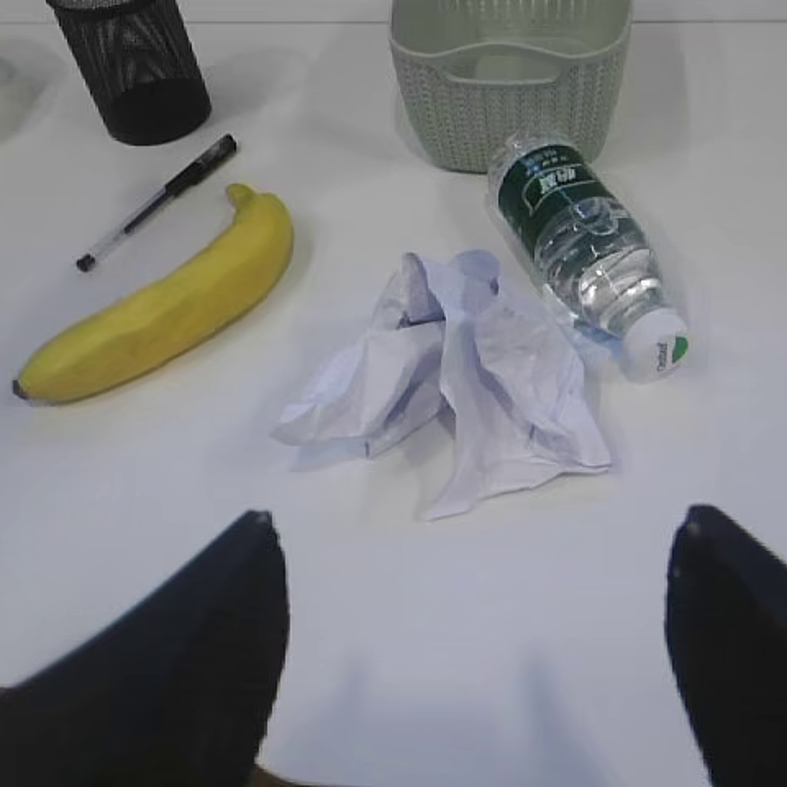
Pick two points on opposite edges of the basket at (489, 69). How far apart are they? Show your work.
Actual span ≈ 13.7 cm
Edges: (400, 86), (618, 86)
Apparent span = 618 - 400 = 218 px
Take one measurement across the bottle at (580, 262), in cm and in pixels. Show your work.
Actual span ≈ 6.0 cm
Edges: (548, 290), (633, 218)
Apparent span = √((633 - 548)² + (290 - 218)²) = 111 px
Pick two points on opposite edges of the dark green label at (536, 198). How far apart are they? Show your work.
Actual span ≈ 5.5 cm
Edges: (506, 221), (583, 163)
Apparent span = √((583 - 506)² + (221 - 163)²) = 96 px
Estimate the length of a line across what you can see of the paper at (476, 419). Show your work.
Actual span ≈ 11.3 cm
Edges: (366, 333), (550, 477)
Apparent span = √((550 - 366)² + (477 - 333)²) = 234 px
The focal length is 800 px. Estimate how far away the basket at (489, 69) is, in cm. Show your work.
Depth = focal length × actual span / apparent span = 800 × 13.7 / 218 = 50.3 cm
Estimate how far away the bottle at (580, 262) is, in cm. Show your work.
Depth = focal length × actual span / apparent span = 800 × 6.0 / 111 = 43.2 cm
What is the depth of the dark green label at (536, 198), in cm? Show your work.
Depth = focal length × actual span / apparent span = 800 × 5.5 / 96 = 45.8 cm
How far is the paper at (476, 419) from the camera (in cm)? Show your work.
Depth = focal length × actual span / apparent span = 800 × 11.3 / 234 = 38.6 cm
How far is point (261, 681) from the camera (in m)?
0.106
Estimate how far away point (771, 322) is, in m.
0.451
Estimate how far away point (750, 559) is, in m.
0.098
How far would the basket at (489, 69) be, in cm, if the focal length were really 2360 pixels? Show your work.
Depth = focal length × actual span / apparent span = 2360 × 13.7 / 218 = 148.3 cm
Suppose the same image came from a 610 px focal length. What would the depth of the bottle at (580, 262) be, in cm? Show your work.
Depth = focal length × actual span / apparent span = 610 × 6.0 / 111 = 33.0 cm
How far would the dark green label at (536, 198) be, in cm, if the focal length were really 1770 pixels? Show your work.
Depth = focal length × actual span / apparent span = 1770 × 5.5 / 96 = 101.4 cm
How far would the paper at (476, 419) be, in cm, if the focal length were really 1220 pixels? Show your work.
Depth = focal length × actual span / apparent span = 1220 × 11.3 / 234 = 58.9 cm
